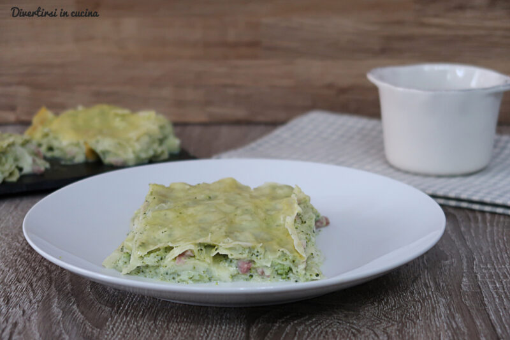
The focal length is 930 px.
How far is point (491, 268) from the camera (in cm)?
60.7
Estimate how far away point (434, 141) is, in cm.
75.9
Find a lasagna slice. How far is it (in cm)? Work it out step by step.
Pixel: (223, 233)
Edges: (104, 260), (328, 222)
Apparent size = √((328 − 104)² + (260 − 222)²) = 227 px
Real size ≈ 13.6 cm
Distance = focal length × real size ÷ apparent size = 930 × 13.6 ÷ 227 = 55.7 cm
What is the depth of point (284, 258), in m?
0.544
